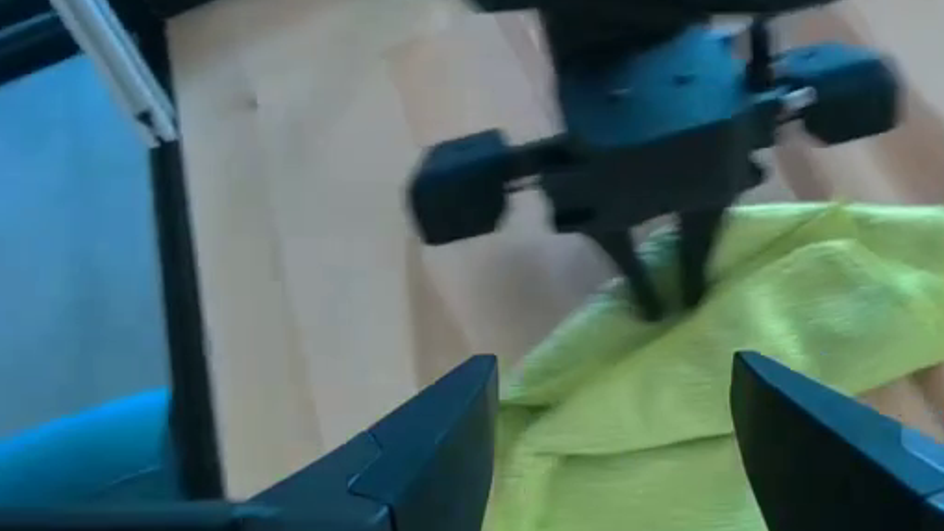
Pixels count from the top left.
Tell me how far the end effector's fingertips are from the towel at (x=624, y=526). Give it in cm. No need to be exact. Estimated at 17 centimeters.
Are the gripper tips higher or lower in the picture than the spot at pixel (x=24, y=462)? The gripper tips are higher in the picture.
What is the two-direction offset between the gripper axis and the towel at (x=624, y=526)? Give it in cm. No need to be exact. It's 2 centimeters to the right and 13 centimeters down.
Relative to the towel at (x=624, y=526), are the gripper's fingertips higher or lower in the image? In the image, the gripper's fingertips appear higher than the towel at (x=624, y=526).
